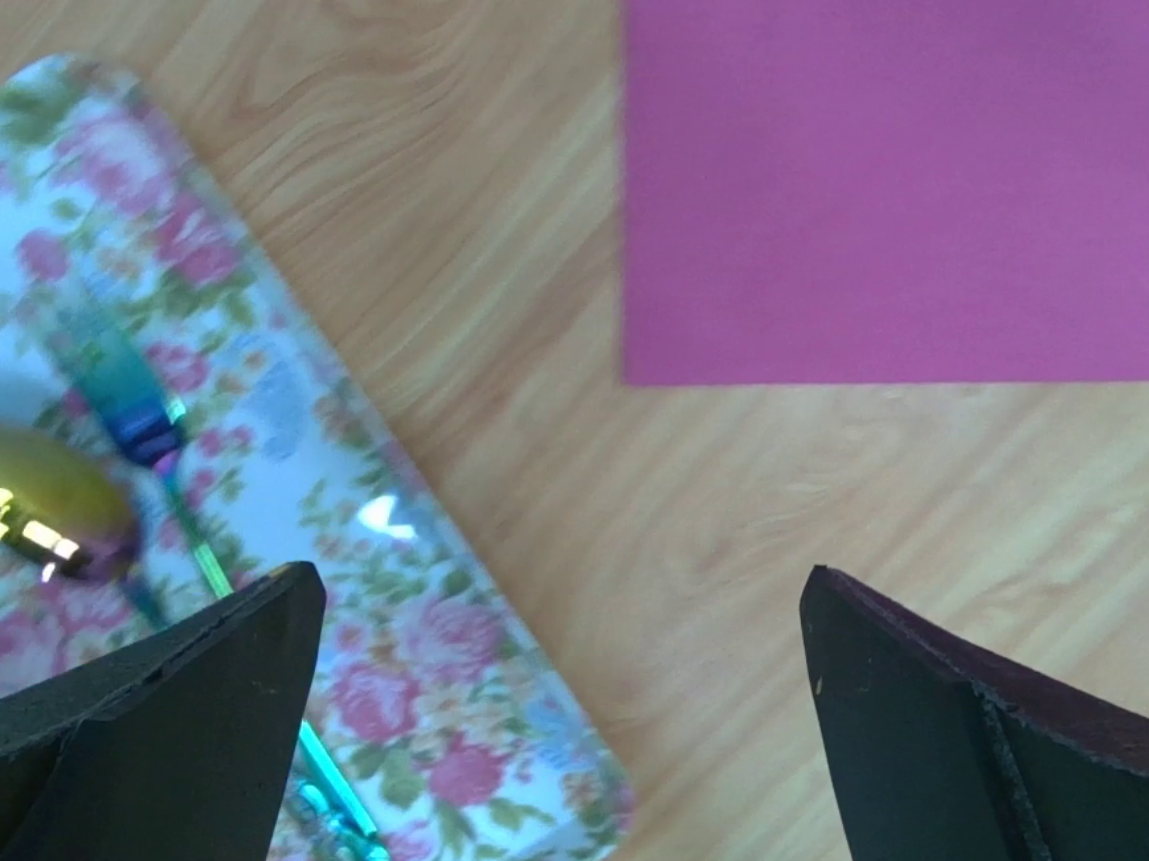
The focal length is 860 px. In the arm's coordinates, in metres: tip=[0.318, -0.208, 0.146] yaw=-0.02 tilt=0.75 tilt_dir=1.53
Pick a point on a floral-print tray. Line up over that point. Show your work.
Floral-print tray: pixel (482, 695)
Going straight down, the gripper lands at: (557, 490)
Offset right in the picture ≈ -0.025 m
Offset up in the picture ≈ -0.070 m
Picture right, in the arm's axes = (cos(yaw), sin(yaw)) = (cos(-0.02), sin(-0.02)) = (1.000, -0.020)
Picture up, in the arm's axes = (-sin(yaw), cos(yaw)) = (0.020, 1.000)
Move = offset right * picture right + offset up * picture up = -0.025 * (1.000, -0.020) + (-0.070) * (0.020, 1.000) = (-0.026, -0.070) m
New position = tip + move = (0.318, -0.208) + (-0.026, -0.070) = (0.292, -0.278) m
Length of the move = sqrt((-0.026)^2 + (-0.070)^2) = 0.075 m
Already lined up (within 0.02 m)? 0.075 >= 0.02, so no
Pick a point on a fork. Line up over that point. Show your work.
Fork: pixel (129, 408)
Going straight down, the gripper lands at: (557, 490)
Offset right in the picture ≈ -0.135 m
Offset up in the picture ≈ 0.026 m
Picture right, in the arm's axes = (cos(yaw), sin(yaw)) = (cos(-0.02), sin(-0.02)) = (1.000, -0.020)
Picture up, in the arm's axes = (-sin(yaw), cos(yaw)) = (0.020, 1.000)
Move = offset right * picture right + offset up * picture up = -0.135 * (1.000, -0.020) + 0.026 * (0.020, 1.000) = (-0.134, 0.029) m
New position = tip + move = (0.318, -0.208) + (-0.134, 0.029) = (0.184, -0.179) m
Length of the move = sqrt((-0.134)^2 + 0.029^2) = 0.137 m
Already lined up (within 0.02 m)? 0.137 >= 0.02, so no
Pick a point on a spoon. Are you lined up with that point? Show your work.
Spoon: pixel (29, 496)
Going straight down, the gripper lands at: (557, 490)
Offset right in the picture ≈ -0.149 m
Offset up in the picture ≈ 0.002 m
Picture right, in the arm's axes = (cos(yaw), sin(yaw)) = (cos(-0.02), sin(-0.02)) = (1.000, -0.020)
Picture up, in the arm's axes = (-sin(yaw), cos(yaw)) = (0.020, 1.000)
Move = offset right * picture right + offset up * picture up = -0.149 * (1.000, -0.020) + 0.002 * (0.020, 1.000) = (-0.149, 0.005) m
New position = tip + move = (0.318, -0.208) + (-0.149, 0.005) = (0.169, -0.203) m
Length of the move = sqrt((-0.149)^2 + 0.005^2) = 0.149 m
Lined up (within 0.02 m)? 0.149 >= 0.02, so no
